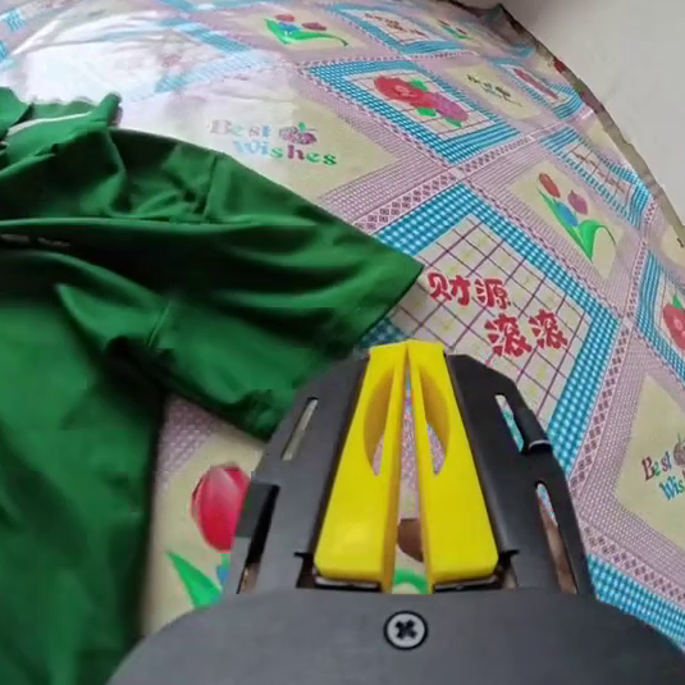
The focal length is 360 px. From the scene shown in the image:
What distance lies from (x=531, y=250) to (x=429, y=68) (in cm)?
44.6

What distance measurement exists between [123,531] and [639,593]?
40.4 centimetres

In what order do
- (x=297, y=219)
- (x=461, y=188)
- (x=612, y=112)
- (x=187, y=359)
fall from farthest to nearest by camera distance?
(x=612, y=112)
(x=461, y=188)
(x=297, y=219)
(x=187, y=359)

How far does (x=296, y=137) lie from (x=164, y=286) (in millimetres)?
221

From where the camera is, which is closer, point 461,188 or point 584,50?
point 461,188

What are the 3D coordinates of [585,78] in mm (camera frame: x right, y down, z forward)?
(643, -771, 707)

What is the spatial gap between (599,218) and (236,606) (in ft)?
2.07

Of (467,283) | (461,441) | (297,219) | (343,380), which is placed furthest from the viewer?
(467,283)

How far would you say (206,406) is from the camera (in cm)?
20.8

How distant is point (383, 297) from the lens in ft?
0.77

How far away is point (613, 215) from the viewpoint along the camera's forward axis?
47.9cm

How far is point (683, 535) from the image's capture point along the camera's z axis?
23.3 cm

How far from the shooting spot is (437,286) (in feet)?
0.97

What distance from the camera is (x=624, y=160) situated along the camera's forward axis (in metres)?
0.62

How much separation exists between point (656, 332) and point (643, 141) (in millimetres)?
573

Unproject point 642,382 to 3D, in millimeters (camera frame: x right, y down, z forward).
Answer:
(336, 44, 314)

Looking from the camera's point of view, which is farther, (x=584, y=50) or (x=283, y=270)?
(x=584, y=50)

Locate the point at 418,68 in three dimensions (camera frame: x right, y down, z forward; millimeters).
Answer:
(109, -484, 524)

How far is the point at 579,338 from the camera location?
31.6 cm

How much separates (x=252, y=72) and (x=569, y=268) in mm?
468

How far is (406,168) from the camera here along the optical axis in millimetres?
364

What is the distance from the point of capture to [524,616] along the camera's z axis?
39 millimetres

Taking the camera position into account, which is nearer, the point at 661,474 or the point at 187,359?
the point at 187,359
